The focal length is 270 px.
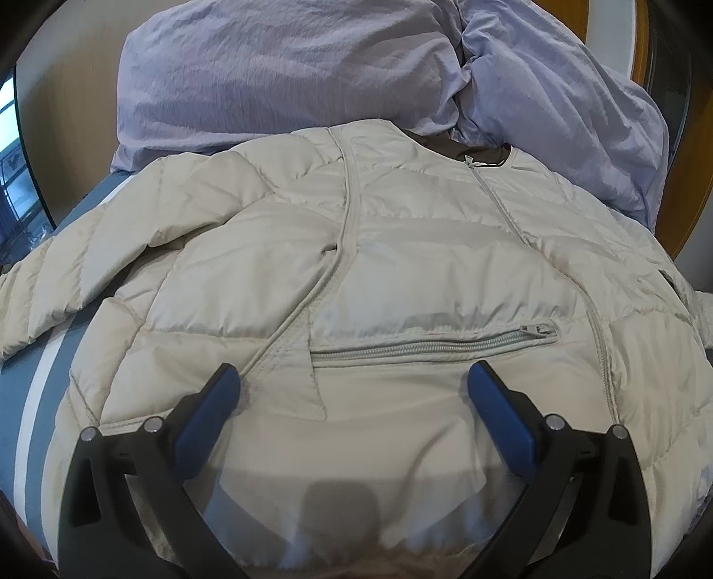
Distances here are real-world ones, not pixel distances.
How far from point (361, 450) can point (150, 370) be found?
0.310 ft

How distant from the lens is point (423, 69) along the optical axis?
28.6 centimetres

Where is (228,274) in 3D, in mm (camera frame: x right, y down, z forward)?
(-66, -9, 132)

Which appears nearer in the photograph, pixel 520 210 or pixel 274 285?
pixel 274 285

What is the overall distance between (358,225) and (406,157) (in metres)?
0.15

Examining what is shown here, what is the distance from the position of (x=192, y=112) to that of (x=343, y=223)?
32.7cm

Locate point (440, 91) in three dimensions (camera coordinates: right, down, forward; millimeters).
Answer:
(128, -297, 315)

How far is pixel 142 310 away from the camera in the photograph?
0.12 metres

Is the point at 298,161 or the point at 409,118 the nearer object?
the point at 298,161

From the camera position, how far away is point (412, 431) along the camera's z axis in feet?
0.29

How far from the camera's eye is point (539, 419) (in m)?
0.06

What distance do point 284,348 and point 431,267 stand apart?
0.08 metres

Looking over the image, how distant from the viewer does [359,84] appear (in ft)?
0.93

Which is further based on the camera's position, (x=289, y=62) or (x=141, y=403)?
(x=289, y=62)

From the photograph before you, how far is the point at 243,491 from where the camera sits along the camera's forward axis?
0.236 ft

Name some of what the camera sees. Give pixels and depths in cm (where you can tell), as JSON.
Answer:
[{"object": "beige quilted jacket", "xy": [401, 267], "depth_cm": 13.0}, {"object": "chest pocket zip", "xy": [436, 345]}, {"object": "lilac duvet", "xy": [289, 80], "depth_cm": 26.6}]

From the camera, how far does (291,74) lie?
262 mm

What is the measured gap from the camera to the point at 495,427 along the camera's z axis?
7.9 cm
